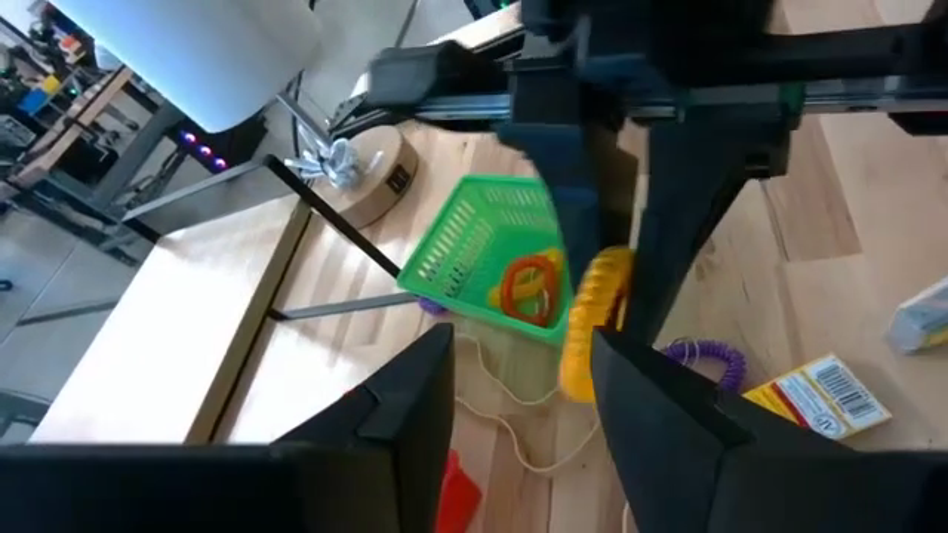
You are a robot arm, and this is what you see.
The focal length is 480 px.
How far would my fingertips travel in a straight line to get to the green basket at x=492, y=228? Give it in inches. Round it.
13 inches
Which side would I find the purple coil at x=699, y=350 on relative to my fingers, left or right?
Right
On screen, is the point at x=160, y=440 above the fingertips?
No
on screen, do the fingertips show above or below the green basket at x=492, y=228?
Below
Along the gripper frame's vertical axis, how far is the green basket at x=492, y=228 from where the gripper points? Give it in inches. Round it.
Down by 2 inches
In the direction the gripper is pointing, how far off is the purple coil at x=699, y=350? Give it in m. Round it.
0.15 metres
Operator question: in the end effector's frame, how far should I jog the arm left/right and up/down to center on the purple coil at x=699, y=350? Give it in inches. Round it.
Right by 5 inches, then down by 3 inches
